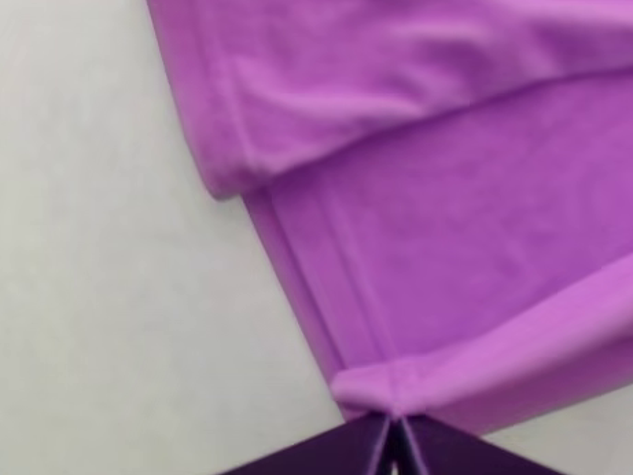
What depth does the camera see the point at (x=286, y=363) at (cm)? Number only.
Answer:
19.9
How much more depth does the point at (x=544, y=460) have than the point at (x=470, y=153) (cm)? Number only.
Answer:
3.5
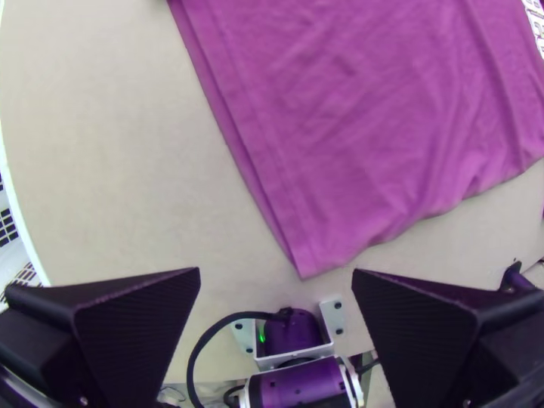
What depth does the camera see the point at (x=159, y=265) at (cm)? Number only.
Answer:
21.4
How much more depth does the point at (x=329, y=19) have than the point at (x=432, y=285) (cm)? Number only.
Answer:
9.6
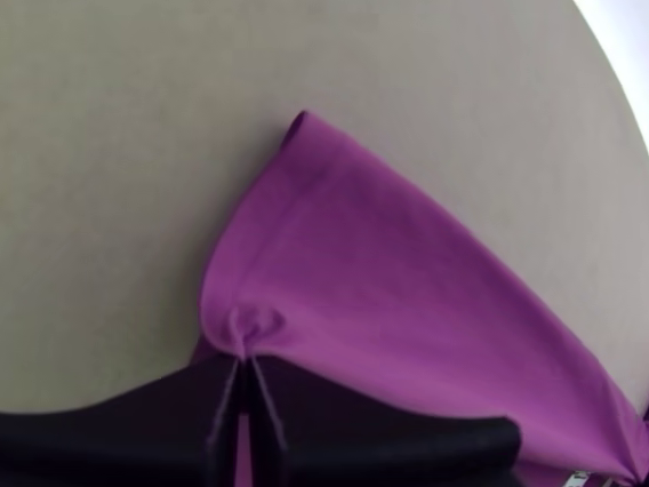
What depth does the camera see the point at (x=43, y=300) at (cm)? Number only.
Answer:
11.5
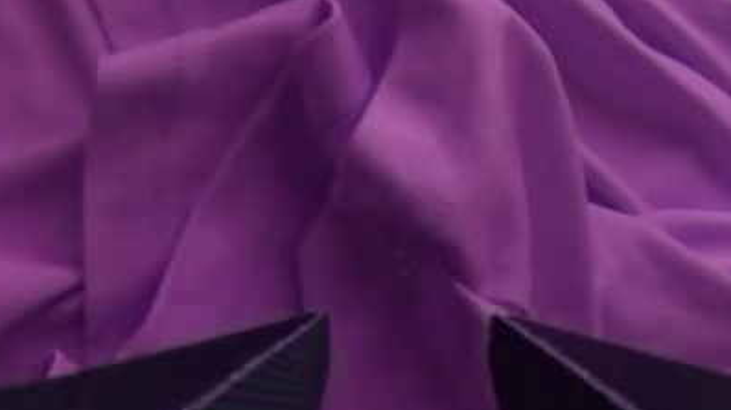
What depth does the camera see the point at (x=15, y=43) at (cm)? Number only.
Answer:
12.0
